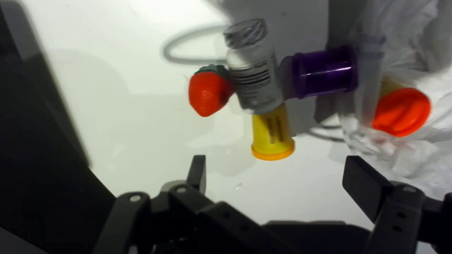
If you guide a person facing the camera toward the orange lid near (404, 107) by clock directions, with 12 straight ahead, is it closer to 3 o'clock or 9 o'clock?
[a] 9 o'clock [b] 3 o'clock
[a]
If this photo were rotated 90 degrees counterclockwise, would the white bottle near (250, 55) be below or above the orange lid?
[a] above [b] below
[b]
Hit the purple container near (323, 69) from its left side, as seen in the image: would it move toward the picture's middle?
[a] no [b] yes
[a]
If y increases upward from the bottom of the image, is the y of the orange lid minus the y of the white bottle near (250, 55) positive or negative?
[a] positive [b] negative
[b]
Sweeping your gaze down the frame from its upper edge, which would you notice first, the white bottle near (250, 55) or the orange lid?
[a] the orange lid [b] the white bottle
[b]
